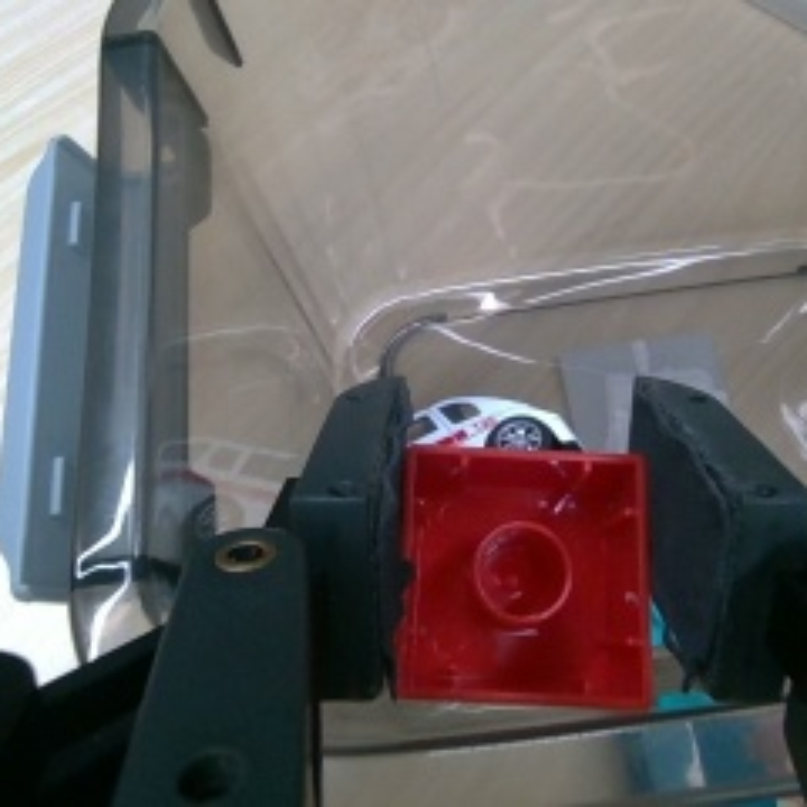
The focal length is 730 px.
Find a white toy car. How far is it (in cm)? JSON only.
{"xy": [495, 421], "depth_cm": 18.8}
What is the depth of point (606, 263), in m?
0.257
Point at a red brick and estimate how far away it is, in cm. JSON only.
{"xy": [519, 583], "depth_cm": 9.3}
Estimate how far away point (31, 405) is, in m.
0.122
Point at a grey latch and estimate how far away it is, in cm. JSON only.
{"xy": [48, 368], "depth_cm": 12.5}
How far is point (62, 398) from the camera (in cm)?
12.5
